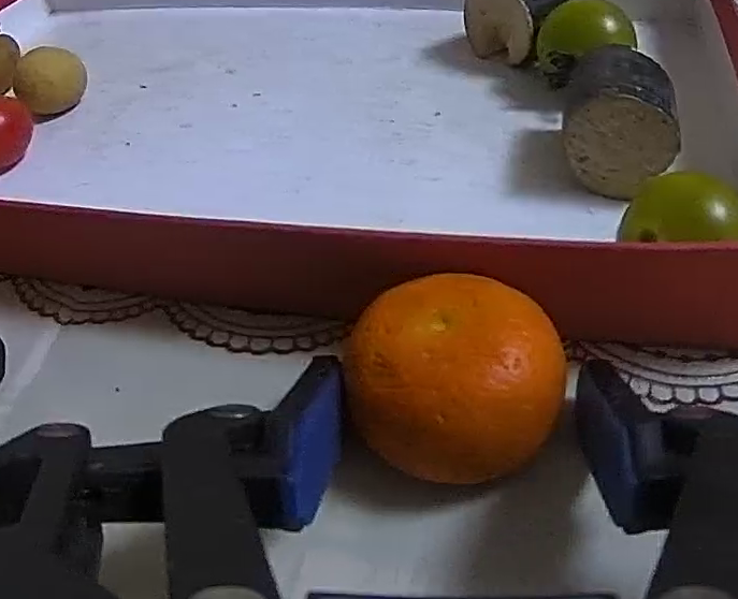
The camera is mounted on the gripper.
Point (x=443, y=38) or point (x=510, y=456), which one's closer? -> point (x=510, y=456)
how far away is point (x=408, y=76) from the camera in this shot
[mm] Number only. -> 279
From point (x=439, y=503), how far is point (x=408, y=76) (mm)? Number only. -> 172
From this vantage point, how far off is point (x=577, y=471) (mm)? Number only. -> 157
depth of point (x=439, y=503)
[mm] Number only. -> 156
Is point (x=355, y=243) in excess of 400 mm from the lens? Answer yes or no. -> no
